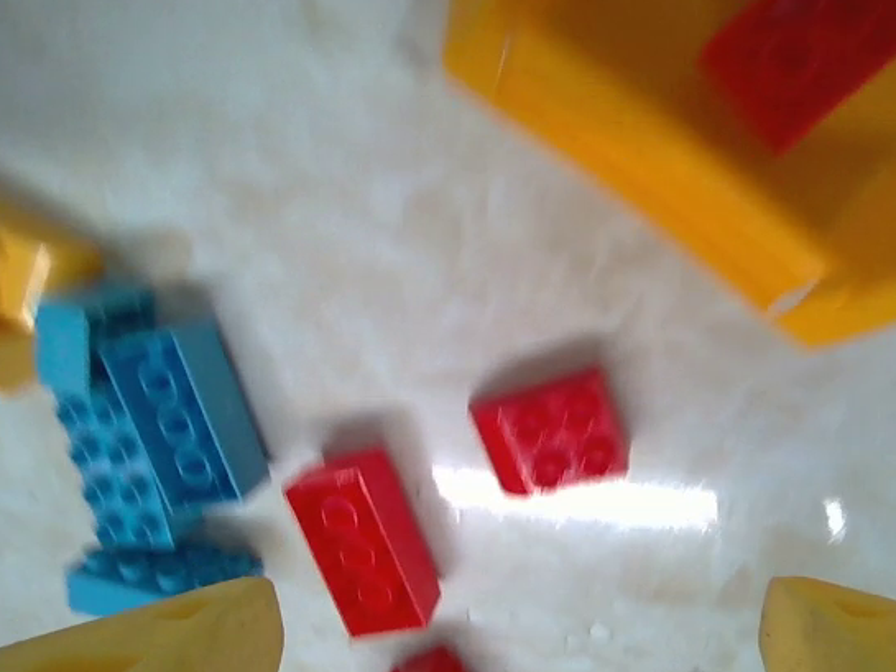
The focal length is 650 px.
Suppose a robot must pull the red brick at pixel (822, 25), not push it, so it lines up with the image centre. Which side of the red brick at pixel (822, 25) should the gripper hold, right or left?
left

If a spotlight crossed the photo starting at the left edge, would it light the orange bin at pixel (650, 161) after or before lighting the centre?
after

